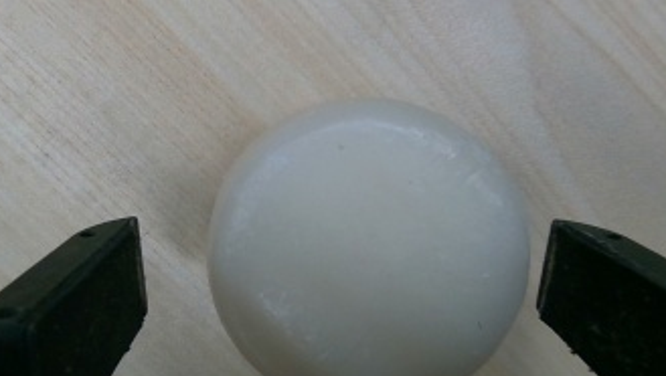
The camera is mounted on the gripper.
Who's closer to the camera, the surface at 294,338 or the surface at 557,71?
The closer one is the surface at 294,338.
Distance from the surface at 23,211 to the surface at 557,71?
About 14.8 cm apart.
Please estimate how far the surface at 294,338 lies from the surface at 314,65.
It comes to 6.9 cm.
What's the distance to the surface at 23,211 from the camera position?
It's roughly 11.5 cm from the lens.
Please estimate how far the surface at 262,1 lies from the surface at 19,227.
~9.0 cm
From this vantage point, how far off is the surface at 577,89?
It's about 12.1 cm away.
